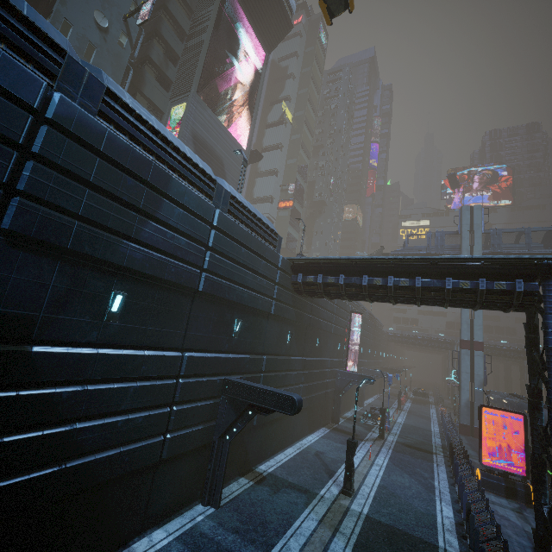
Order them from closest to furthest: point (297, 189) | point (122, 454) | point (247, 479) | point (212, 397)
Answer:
point (122, 454), point (212, 397), point (247, 479), point (297, 189)

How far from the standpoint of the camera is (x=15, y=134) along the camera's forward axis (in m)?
5.96

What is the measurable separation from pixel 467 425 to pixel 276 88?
6944 centimetres

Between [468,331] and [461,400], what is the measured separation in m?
7.70

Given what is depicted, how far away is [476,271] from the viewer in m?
13.1

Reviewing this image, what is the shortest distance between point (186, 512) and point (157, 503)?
65.0 inches

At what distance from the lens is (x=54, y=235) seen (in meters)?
6.64

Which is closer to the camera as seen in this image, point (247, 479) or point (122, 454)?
point (122, 454)

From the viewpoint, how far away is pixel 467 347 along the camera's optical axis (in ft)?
103

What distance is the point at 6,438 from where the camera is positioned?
6.00 metres

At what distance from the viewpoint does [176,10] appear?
87.2 feet

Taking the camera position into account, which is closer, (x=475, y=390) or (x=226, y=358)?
(x=226, y=358)

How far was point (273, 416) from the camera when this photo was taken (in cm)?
1645

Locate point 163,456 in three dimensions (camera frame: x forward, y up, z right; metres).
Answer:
(9.64, -6.31, -3.93)

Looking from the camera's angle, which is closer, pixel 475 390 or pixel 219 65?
pixel 475 390

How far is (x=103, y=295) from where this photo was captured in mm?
7887

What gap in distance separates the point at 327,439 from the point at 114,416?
59.9 feet

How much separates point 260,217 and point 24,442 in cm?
1256

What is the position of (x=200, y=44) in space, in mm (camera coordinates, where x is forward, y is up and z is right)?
(26078, 21881, -7131)

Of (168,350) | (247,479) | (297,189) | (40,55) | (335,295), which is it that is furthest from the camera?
(297,189)

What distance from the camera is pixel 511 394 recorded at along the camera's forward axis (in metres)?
29.4

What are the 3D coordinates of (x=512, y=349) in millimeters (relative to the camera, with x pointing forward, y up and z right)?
(49781, -13301, 42703)

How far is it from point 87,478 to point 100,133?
9325 mm
